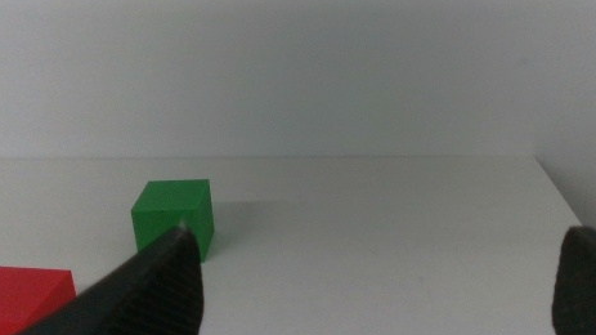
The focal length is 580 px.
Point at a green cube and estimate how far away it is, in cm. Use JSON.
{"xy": [173, 217], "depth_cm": 45.2}
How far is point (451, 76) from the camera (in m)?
0.631
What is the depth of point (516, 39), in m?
0.615
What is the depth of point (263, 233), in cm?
52.0
